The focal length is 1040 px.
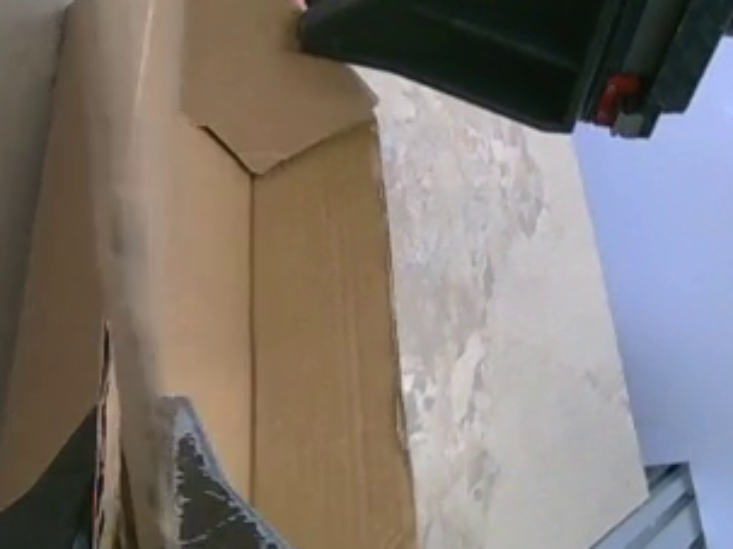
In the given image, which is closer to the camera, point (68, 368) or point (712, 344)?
point (68, 368)

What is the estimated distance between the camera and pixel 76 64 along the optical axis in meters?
0.285

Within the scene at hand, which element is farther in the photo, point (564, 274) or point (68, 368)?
point (564, 274)

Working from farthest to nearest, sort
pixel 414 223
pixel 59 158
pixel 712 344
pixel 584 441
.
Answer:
pixel 712 344 → pixel 584 441 → pixel 414 223 → pixel 59 158

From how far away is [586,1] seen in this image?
0.874 ft

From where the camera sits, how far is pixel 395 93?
466mm

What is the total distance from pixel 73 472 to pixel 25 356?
149mm

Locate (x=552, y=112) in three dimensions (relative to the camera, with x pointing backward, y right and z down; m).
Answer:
(-0.295, 0.049, -0.045)

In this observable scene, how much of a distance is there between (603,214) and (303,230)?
0.430 meters

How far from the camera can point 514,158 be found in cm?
57.6

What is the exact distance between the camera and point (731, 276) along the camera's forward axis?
0.685 m

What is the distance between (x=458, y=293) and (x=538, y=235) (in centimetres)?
11.9

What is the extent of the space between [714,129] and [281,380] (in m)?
0.464

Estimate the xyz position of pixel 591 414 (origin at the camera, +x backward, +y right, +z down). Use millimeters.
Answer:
(-599, 120, 77)

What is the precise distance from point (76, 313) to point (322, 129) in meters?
0.113

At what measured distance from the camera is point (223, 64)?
0.305 m

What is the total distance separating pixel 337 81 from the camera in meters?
0.313

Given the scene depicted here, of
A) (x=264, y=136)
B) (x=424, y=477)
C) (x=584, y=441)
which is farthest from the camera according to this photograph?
(x=584, y=441)

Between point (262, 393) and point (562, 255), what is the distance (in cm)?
33.9

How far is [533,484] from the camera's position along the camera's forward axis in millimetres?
512

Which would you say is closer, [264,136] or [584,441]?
[264,136]

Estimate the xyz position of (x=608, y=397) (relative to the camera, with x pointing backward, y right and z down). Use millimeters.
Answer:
(-626, 135, 70)

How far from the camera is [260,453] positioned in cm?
29.5
